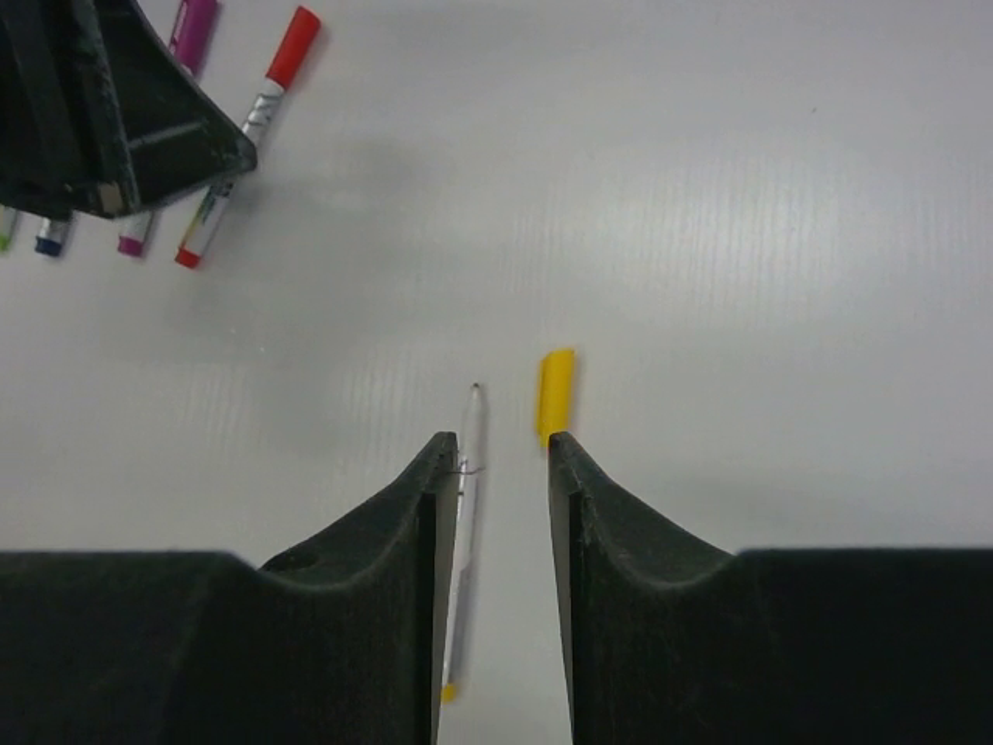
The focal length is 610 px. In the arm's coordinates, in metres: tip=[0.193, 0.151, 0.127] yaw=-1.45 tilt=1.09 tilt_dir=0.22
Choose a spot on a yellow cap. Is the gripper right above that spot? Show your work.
Yellow cap: pixel (554, 393)
Where the gripper would land: (553, 466)
Offset right in the picture: about 0.002 m
Offset up in the picture: about 0.029 m
Picture right, in the arm's axes = (cos(yaw), sin(yaw)) = (cos(-1.45), sin(-1.45)) = (0.121, -0.993)
Picture up, in the arm's axes = (-sin(yaw), cos(yaw)) = (0.993, 0.121)
Move = offset right * picture right + offset up * picture up = 0.002 * (0.121, -0.993) + 0.029 * (0.993, 0.121) = (0.029, 0.002) m
New position = tip + move = (0.193, 0.151) + (0.029, 0.002) = (0.222, 0.153) m
Length of the move = sqrt(0.029^2 + 0.002^2) = 0.029 m
Lined up (within 0.02 m)? 0.029 >= 0.02, so no
